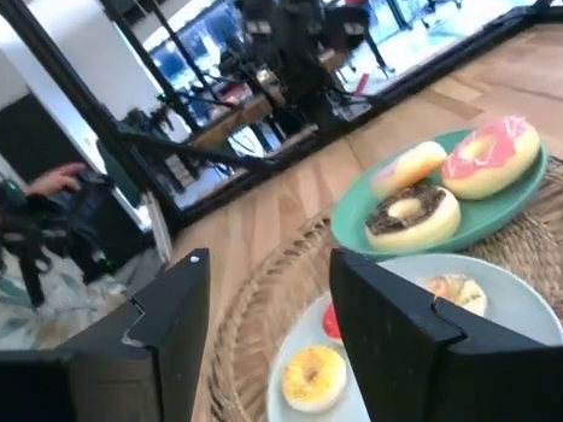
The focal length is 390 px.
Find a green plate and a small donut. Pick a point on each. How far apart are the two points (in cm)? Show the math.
Green plate: at (490, 212), depth ≈ 32.5 cm
Small donut: at (423, 158), depth ≈ 37.3 cm
Gap across the image ≈ 6.0 cm
Depth gap = 37.3 - 32.5 = 4.8 cm
Distance = √(gap across the image² + depth gap²) = √(6.0² + 4.8²) = 7.7 cm
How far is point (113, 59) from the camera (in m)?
2.992
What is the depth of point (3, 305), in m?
2.684
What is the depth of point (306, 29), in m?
0.533
